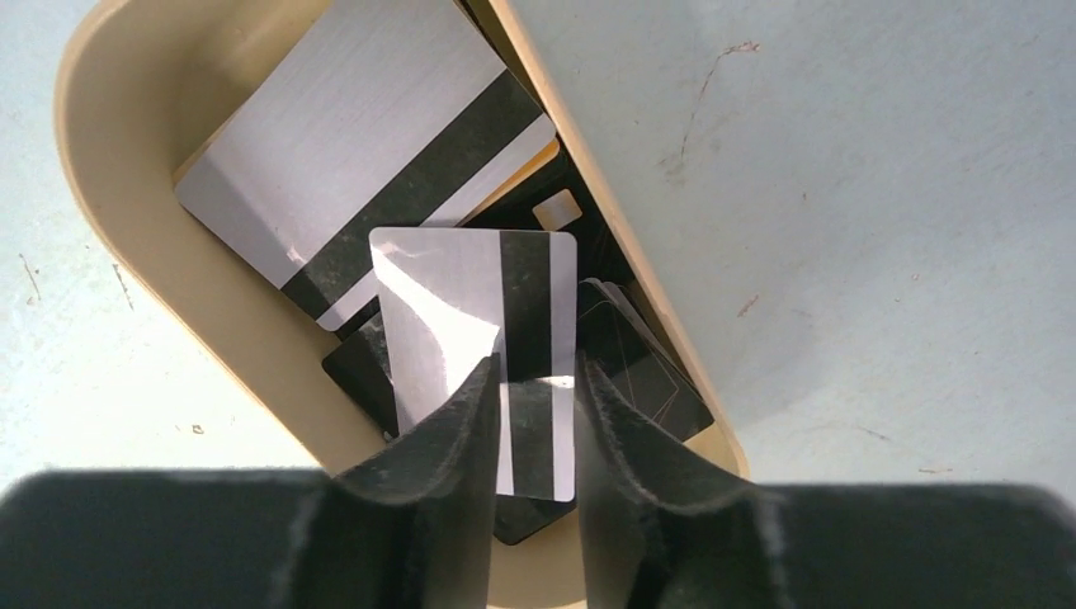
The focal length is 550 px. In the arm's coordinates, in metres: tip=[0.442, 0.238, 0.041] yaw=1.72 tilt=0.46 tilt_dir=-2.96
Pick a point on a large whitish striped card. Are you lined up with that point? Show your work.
Large whitish striped card: pixel (343, 152)
Going straight down, the gripper lands at: (536, 366)
Gap right in the picture ≈ -0.048 m
Gap up in the picture ≈ 0.055 m
Picture right, in the arm's axes = (cos(yaw), sin(yaw)) = (cos(1.72), sin(1.72)) = (-0.149, 0.989)
Picture up, in the arm's axes = (-sin(yaw), cos(yaw)) = (-0.989, -0.149)
Move = gap right · picture right + gap up · picture up = -0.048 · (-0.149, 0.989) + 0.055 · (-0.989, -0.149) = (-0.047, -0.056) m
Target = tip + move = (0.442, 0.238) + (-0.047, -0.056) = (0.395, 0.182) m
Distance to move = √((-0.047)² + (-0.056)²) = 0.073 m
Lined up (within 0.02 m)? 0.073 ≥ 0.02, so no
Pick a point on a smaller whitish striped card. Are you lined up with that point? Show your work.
Smaller whitish striped card: pixel (437, 292)
Going straight down, the gripper lands at: (536, 366)
Gap right in the picture ≈ -0.026 m
Gap up in the picture ≈ 0.022 m
Picture right, in the arm's axes = (cos(yaw), sin(yaw)) = (cos(1.72), sin(1.72)) = (-0.149, 0.989)
Picture up, in the arm's axes = (-sin(yaw), cos(yaw)) = (-0.989, -0.149)
Move = gap right · picture right + gap up · picture up = -0.026 · (-0.149, 0.989) + 0.022 · (-0.989, -0.149) = (-0.018, -0.029) m
Target = tip + move = (0.442, 0.238) + (-0.018, -0.029) = (0.424, 0.209) m
Distance to move = √((-0.018)² + (-0.029)²) = 0.034 m
Lined up (within 0.02 m)? 0.034 ≥ 0.02, so no
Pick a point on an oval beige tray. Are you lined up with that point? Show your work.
Oval beige tray: pixel (116, 216)
Going straight down, the gripper lands at: (536, 366)
Gap right in the picture ≈ -0.098 m
Gap up in the picture ≈ 0.044 m
Picture right, in the arm's axes = (cos(yaw), sin(yaw)) = (cos(1.72), sin(1.72)) = (-0.149, 0.989)
Picture up, in the arm's axes = (-sin(yaw), cos(yaw)) = (-0.989, -0.149)
Move = gap right · picture right + gap up · picture up = -0.098 · (-0.149, 0.989) + 0.044 · (-0.989, -0.149) = (-0.029, -0.103) m
Target = tip + move = (0.442, 0.238) + (-0.029, -0.103) = (0.413, 0.135) m
Distance to move = √((-0.029)² + (-0.103)²) = 0.107 m
Lined up (within 0.02 m)? 0.107 ≥ 0.02, so no
